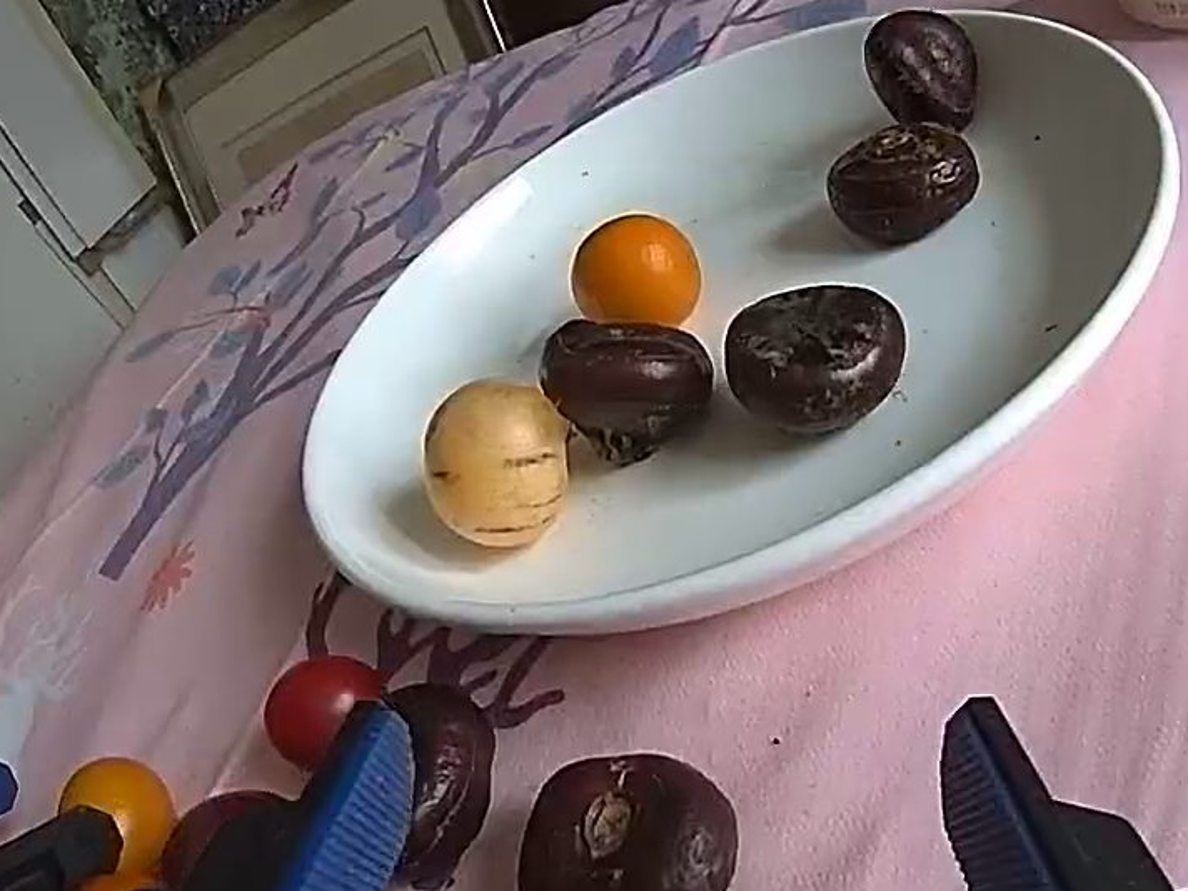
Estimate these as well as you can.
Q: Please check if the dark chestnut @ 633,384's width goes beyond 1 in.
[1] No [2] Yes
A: [2] Yes
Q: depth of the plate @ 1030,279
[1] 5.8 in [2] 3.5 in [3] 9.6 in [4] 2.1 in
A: [3] 9.6 in
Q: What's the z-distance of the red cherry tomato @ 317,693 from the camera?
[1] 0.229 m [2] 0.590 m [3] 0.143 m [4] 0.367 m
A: [1] 0.229 m
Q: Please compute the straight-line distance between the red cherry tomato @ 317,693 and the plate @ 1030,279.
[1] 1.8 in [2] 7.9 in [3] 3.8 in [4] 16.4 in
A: [2] 7.9 in
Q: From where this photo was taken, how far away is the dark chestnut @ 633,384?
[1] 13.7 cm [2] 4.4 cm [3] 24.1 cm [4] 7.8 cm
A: [3] 24.1 cm
